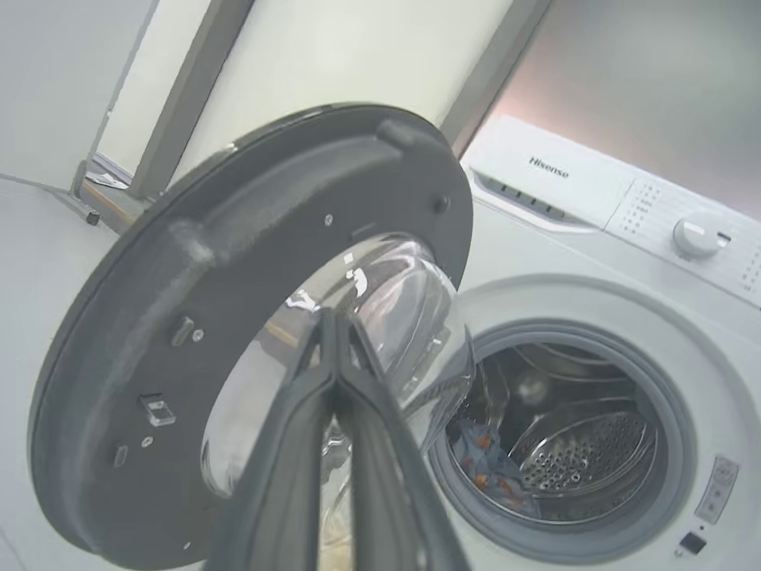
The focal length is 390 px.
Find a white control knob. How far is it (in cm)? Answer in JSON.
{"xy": [699, 232], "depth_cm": 42.7}
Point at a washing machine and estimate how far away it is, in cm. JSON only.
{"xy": [608, 327], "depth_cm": 48.6}
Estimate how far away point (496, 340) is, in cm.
54.6
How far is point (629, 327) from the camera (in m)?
0.475
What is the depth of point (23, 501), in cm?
55.8
